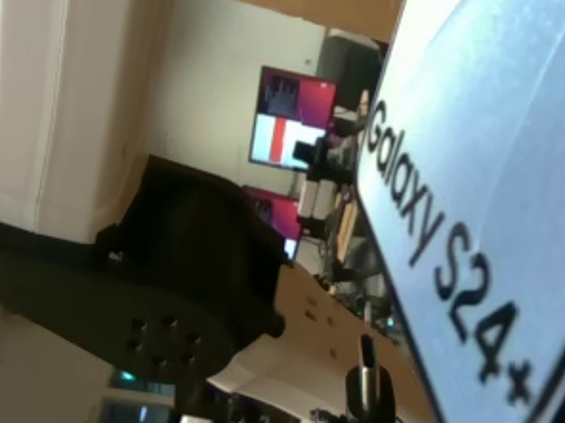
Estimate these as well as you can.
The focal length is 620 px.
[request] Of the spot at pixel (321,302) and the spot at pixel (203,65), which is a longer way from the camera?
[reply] the spot at pixel (203,65)
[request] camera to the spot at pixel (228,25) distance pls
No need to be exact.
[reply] ~360 cm
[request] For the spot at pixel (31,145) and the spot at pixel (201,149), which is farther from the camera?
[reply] the spot at pixel (201,149)
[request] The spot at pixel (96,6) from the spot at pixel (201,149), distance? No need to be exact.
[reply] ~352 cm
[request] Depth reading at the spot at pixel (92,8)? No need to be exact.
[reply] ~22 cm
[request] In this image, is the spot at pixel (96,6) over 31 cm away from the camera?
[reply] no
